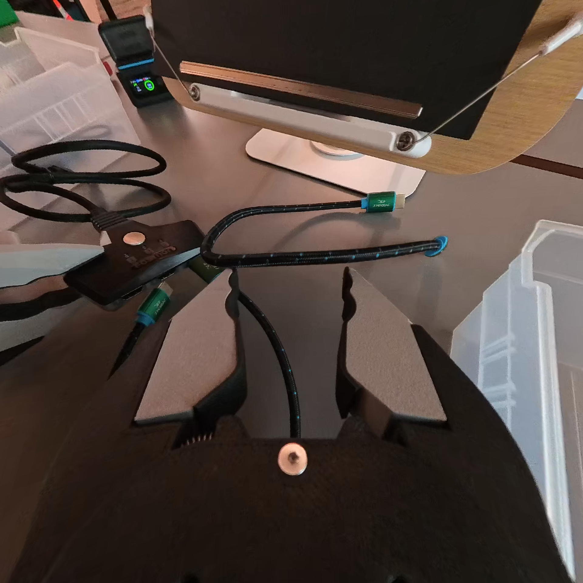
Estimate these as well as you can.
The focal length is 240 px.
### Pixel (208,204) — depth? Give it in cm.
28.7cm.

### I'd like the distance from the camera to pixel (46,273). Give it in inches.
6.0in.

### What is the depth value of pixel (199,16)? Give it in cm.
20.0cm.

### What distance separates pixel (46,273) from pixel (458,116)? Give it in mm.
275mm.

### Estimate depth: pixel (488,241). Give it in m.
0.230m.

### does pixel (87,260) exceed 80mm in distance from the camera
Yes.

